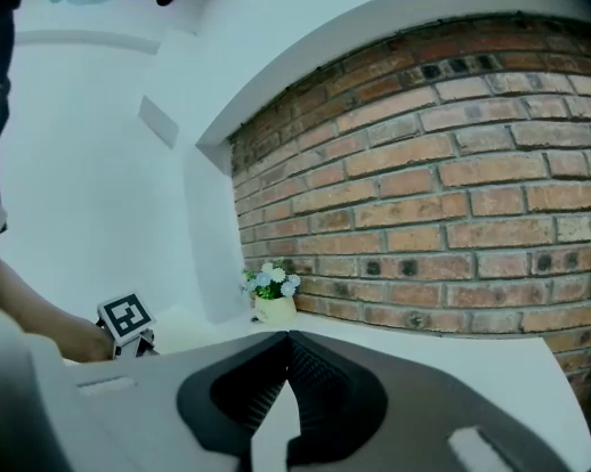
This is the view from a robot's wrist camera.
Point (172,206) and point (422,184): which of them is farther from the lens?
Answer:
point (172,206)
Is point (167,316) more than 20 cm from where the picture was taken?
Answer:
Yes
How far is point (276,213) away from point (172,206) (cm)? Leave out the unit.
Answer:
46.4
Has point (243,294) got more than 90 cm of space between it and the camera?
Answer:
No
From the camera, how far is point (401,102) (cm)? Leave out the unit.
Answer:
28.8
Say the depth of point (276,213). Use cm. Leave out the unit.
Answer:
54.0
